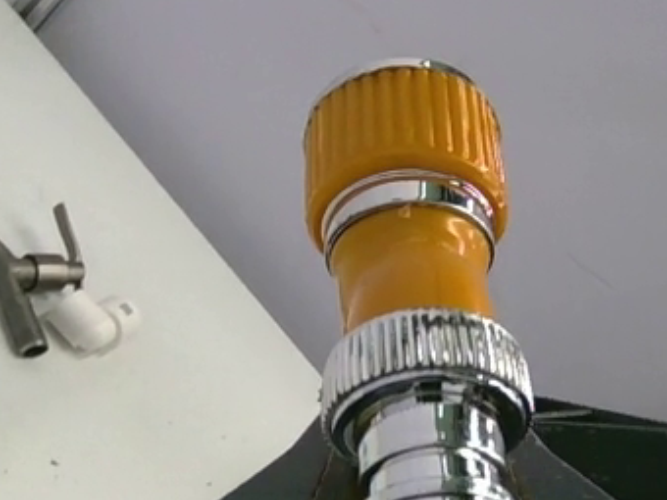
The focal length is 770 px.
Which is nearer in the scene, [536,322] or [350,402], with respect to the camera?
[350,402]

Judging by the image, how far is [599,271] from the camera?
0.804 metres

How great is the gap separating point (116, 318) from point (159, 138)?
1.190 ft

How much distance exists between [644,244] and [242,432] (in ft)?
1.487

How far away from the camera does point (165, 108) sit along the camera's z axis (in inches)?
36.26

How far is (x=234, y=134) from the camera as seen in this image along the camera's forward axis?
2.960 ft

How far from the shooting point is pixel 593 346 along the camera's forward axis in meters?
0.816

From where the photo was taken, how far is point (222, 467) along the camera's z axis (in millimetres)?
641

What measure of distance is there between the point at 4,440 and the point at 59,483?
4.3cm

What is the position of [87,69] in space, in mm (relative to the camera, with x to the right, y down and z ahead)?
(-278, -205, 940)

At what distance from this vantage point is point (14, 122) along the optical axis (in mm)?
753

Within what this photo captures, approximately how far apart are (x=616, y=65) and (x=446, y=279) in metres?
0.735

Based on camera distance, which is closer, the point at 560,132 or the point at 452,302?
the point at 452,302

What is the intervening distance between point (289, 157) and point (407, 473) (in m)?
0.811

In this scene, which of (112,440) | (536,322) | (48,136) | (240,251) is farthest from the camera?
(240,251)

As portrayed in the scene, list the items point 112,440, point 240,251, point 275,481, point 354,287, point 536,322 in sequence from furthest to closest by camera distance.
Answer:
point 240,251 → point 536,322 → point 112,440 → point 354,287 → point 275,481

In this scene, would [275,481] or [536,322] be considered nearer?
[275,481]

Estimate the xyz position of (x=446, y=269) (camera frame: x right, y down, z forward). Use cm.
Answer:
(1.7, 0.3, 11.5)

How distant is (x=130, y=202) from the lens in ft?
2.675

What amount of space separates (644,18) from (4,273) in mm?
623

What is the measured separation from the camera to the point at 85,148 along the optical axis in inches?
32.30

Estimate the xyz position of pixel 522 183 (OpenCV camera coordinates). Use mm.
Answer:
(203, -71, 815)

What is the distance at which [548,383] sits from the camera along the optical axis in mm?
838
